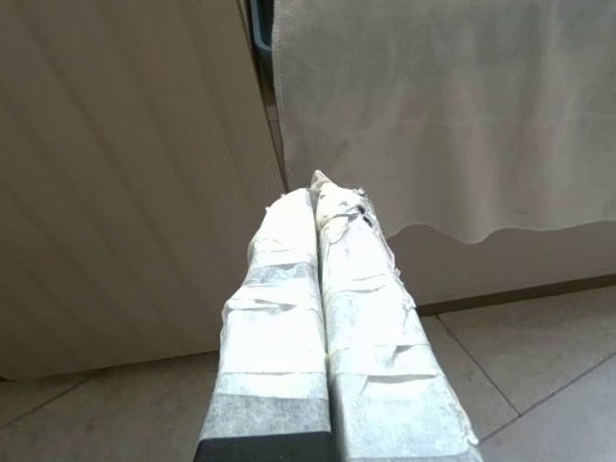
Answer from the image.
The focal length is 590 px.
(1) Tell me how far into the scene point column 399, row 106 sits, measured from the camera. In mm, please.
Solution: Roughly 424 millimetres from the viewpoint.
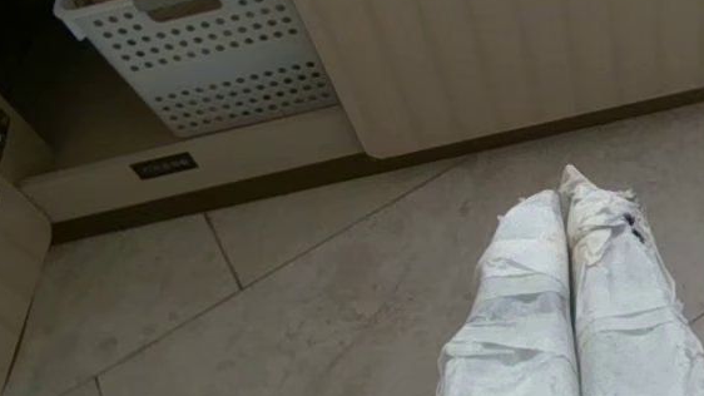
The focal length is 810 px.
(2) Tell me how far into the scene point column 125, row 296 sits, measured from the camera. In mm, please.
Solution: Roughly 985 millimetres from the viewpoint.
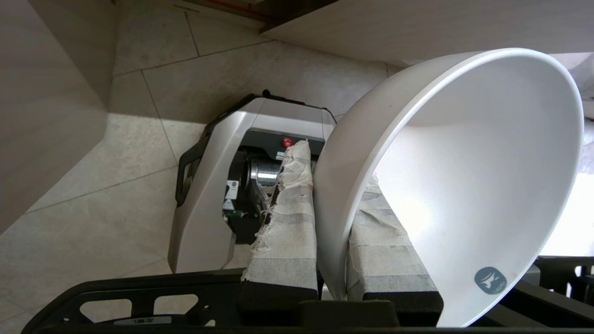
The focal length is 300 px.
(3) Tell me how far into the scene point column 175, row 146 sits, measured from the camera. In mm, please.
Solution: Roughly 1027 millimetres from the viewpoint.
